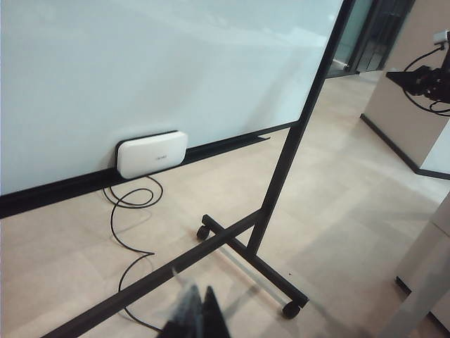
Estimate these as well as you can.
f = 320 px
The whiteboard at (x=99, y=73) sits 41.2 cm from the camera.
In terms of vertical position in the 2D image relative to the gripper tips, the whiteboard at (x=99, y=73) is further up.
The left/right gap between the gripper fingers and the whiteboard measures 16.3 cm to the left.
